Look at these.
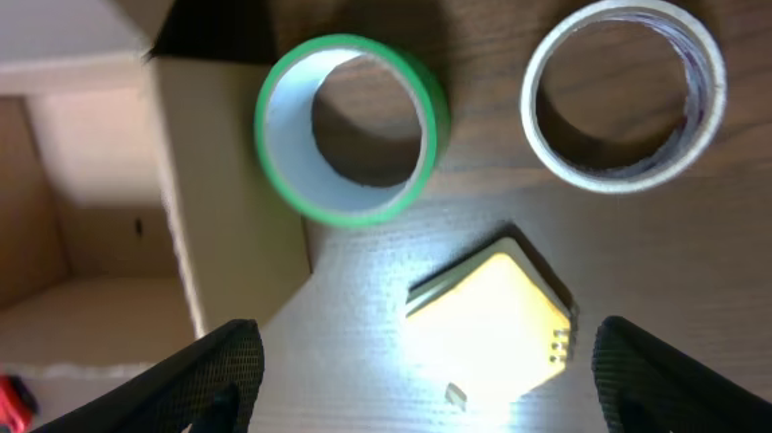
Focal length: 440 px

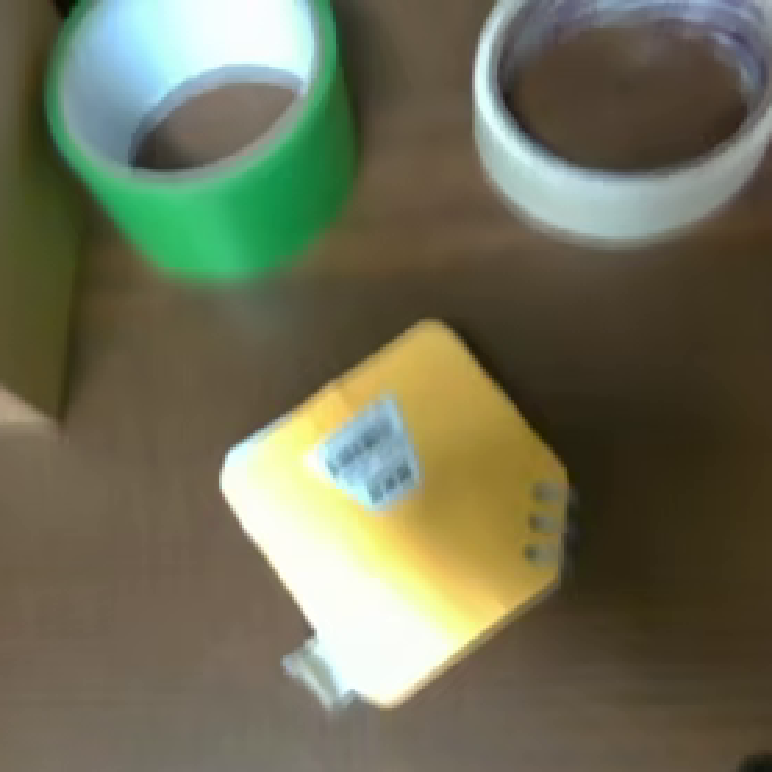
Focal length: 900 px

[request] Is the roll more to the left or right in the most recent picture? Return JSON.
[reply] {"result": "left"}
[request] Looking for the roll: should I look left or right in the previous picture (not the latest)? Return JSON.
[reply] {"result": "right"}
